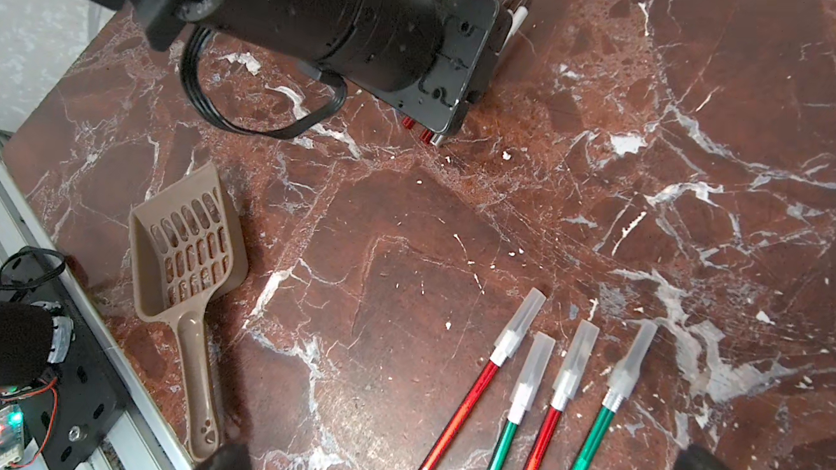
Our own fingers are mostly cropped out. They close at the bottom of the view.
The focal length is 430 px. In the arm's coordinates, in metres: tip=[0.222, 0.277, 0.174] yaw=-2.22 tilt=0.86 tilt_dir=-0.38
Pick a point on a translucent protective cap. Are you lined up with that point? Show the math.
Translucent protective cap: pixel (541, 346)
Going straight down, the gripper lands at: (541, 418)
Error right in the image ~ 0.002 m
Error up in the image ~ 0.035 m
Image right, in the arm's axes = (cos(yaw), sin(yaw)) = (cos(-2.22), sin(-2.22)) = (-0.605, -0.797)
Image up, in the arm's axes = (-sin(yaw), cos(yaw)) = (0.797, -0.605)
Move = error right * image right + error up * image up = 0.002 * (-0.605, -0.797) + 0.035 * (0.797, -0.605) = (0.027, -0.023) m
Goal = tip + move = (0.222, 0.277) + (0.027, -0.023) = (0.249, 0.254) m
Length of the move = sqrt(0.027**2 + (-0.023)**2) = 0.035 m
Lined up (within 0.02 m)? 0.035 >= 0.02, so no
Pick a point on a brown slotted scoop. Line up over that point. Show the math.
Brown slotted scoop: pixel (189, 250)
Going straight down, the gripper lands at: (541, 418)
Error right in the image ~ -0.275 m
Error up in the image ~ 0.109 m
Image right, in the arm's axes = (cos(yaw), sin(yaw)) = (cos(-2.22), sin(-2.22)) = (-0.605, -0.797)
Image up, in the arm's axes = (-sin(yaw), cos(yaw)) = (0.797, -0.605)
Move = error right * image right + error up * image up = -0.275 * (-0.605, -0.797) + 0.109 * (0.797, -0.605) = (0.253, 0.153) m
Goal = tip + move = (0.222, 0.277) + (0.253, 0.153) = (0.475, 0.430) m
Length of the move = sqrt(0.253**2 + 0.153**2) = 0.296 m
Lined up before the move (within 0.02 m)? 0.296 >= 0.02, so no
